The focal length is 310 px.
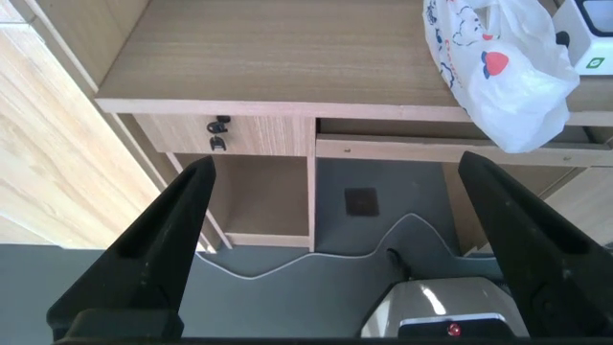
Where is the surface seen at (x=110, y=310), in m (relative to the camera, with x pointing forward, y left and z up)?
(0.067, 0.042, -0.028)

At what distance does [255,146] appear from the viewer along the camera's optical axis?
566 millimetres

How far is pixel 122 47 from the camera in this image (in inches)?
20.17

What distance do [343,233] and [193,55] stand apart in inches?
30.82

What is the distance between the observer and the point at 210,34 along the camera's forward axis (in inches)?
20.44

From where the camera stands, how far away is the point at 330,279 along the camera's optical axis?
1.02m

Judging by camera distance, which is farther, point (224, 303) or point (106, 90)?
point (224, 303)

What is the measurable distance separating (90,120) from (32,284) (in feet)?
2.95

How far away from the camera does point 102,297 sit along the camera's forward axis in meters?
0.07

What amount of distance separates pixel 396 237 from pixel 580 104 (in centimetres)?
71.1

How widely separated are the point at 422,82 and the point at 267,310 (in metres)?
0.80

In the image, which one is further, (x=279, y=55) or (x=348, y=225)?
(x=348, y=225)

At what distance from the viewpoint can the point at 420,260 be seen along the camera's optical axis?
1059 mm

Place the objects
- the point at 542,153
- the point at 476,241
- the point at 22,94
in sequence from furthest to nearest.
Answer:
the point at 476,241 > the point at 542,153 > the point at 22,94

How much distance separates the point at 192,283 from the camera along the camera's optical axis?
1.02 meters

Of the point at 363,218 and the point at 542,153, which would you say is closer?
the point at 542,153

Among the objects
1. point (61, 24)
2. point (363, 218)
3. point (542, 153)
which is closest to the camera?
point (61, 24)

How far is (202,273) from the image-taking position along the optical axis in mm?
1030

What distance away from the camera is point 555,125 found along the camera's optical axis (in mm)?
399

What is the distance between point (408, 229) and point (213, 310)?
2.315 ft

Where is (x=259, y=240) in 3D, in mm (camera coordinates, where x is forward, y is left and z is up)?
(1020, 155, -195)

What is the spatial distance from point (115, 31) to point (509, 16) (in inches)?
25.36

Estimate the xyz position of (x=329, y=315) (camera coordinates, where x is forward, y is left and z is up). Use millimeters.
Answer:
(967, -72, -418)
